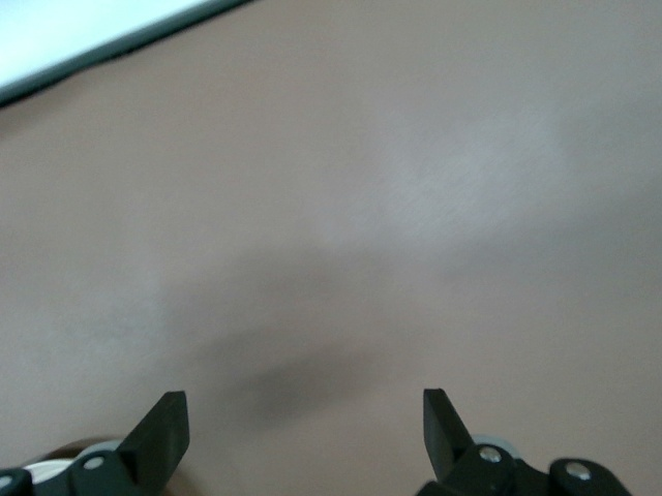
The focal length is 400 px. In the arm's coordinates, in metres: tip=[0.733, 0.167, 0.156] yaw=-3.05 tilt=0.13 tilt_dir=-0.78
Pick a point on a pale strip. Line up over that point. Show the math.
Pale strip: pixel (82, 31)
Where the gripper would land: (335, 319)
Error right in the picture: about -0.209 m
Error up in the picture: about 0.243 m
Picture right, in the arm's axes = (cos(yaw), sin(yaw)) = (cos(-3.05), sin(-3.05)) = (-0.996, -0.091)
Picture up, in the arm's axes = (-sin(yaw), cos(yaw)) = (0.091, -0.996)
Move = error right * picture right + error up * picture up = -0.209 * (-0.996, -0.091) + 0.243 * (0.091, -0.996) = (0.230, -0.223) m
New position = tip + move = (0.733, 0.167) + (0.230, -0.223) = (0.963, -0.056) m
Length of the move = sqrt(0.230^2 + (-0.223)^2) = 0.320 m
Lined up before moving (within 0.02 m)? 0.320 >= 0.02, so no
